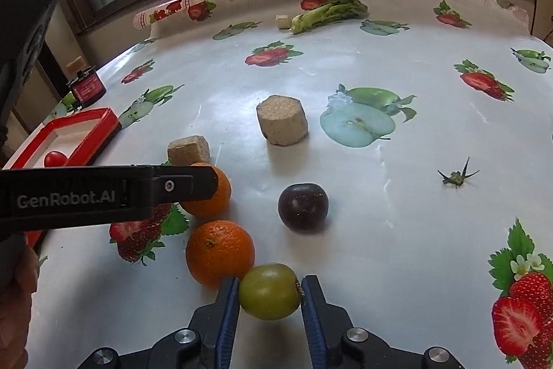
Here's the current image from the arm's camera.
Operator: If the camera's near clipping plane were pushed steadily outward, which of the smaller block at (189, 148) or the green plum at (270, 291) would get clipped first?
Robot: the green plum
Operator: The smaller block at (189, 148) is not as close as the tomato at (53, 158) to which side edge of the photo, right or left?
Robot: left
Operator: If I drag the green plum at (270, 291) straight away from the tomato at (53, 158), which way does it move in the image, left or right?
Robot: right
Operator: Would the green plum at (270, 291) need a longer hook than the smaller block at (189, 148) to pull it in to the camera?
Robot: no
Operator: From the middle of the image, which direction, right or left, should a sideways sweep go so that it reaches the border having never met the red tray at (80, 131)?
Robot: right
